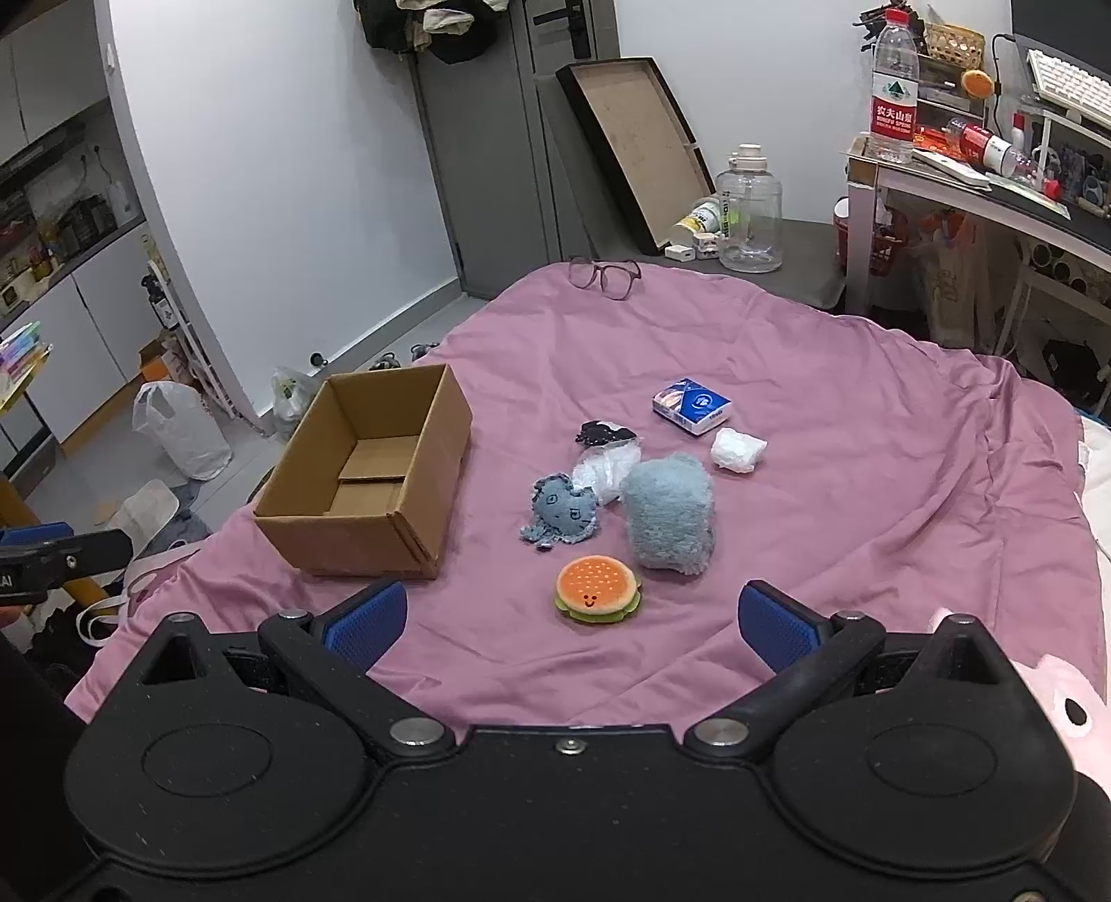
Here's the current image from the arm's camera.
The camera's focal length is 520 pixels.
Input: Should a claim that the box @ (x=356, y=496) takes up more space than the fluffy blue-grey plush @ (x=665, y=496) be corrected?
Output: no
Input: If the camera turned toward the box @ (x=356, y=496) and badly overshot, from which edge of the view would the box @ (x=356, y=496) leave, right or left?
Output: right
